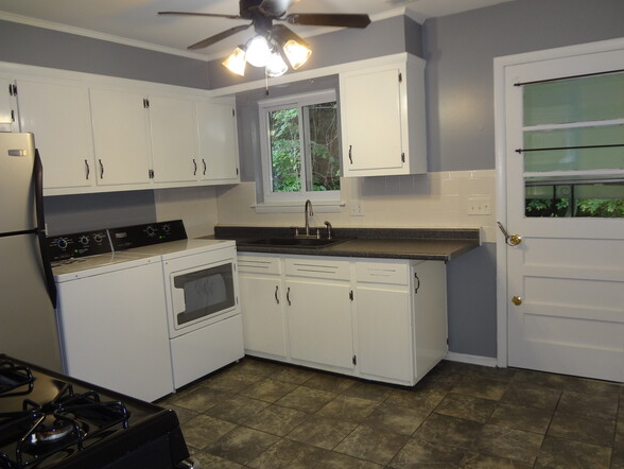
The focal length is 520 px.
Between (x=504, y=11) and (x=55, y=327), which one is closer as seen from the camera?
(x=55, y=327)

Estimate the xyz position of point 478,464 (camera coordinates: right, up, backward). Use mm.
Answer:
(796, -1101, -2495)

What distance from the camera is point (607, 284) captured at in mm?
3226

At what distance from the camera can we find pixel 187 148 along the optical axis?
13.6ft

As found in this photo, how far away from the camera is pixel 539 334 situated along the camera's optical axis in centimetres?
348

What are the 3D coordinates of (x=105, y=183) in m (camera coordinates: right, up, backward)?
(-1.39, 0.35, -3.55)

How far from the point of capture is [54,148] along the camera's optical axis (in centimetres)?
326

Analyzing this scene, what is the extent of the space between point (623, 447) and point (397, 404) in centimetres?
119

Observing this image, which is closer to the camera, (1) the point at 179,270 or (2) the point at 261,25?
(2) the point at 261,25

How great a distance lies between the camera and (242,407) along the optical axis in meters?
3.26

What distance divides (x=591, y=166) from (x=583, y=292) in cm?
80

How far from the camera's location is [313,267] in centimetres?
360

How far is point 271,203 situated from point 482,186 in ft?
6.08

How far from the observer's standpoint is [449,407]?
3.09 metres

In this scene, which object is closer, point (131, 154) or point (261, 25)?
point (261, 25)

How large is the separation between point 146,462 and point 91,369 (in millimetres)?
2196

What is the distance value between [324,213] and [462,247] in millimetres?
1309

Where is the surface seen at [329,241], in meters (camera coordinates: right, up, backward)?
(0.13, -0.05, -3.95)

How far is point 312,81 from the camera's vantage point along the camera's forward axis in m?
3.99

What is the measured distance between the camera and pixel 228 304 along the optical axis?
392 cm

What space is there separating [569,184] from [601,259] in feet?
1.67
